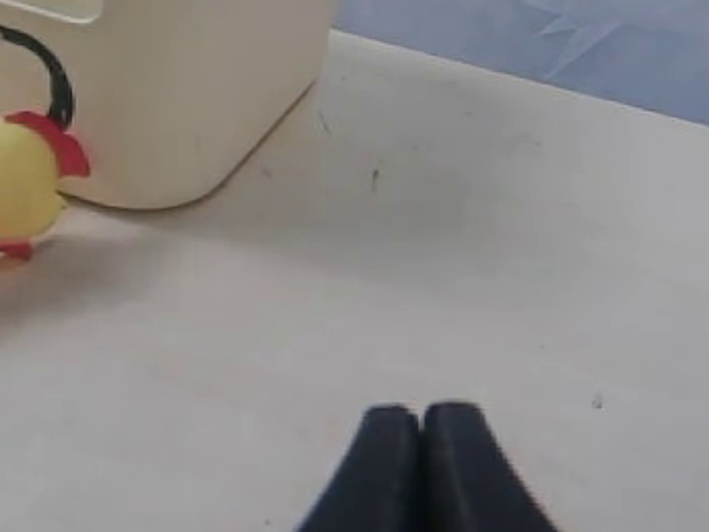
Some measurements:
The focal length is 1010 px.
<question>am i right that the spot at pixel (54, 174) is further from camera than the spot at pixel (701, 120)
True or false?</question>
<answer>False.</answer>
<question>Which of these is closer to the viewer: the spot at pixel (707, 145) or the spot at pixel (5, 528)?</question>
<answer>spot at pixel (5, 528)</answer>
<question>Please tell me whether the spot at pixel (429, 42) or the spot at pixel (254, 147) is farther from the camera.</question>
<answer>spot at pixel (429, 42)</answer>
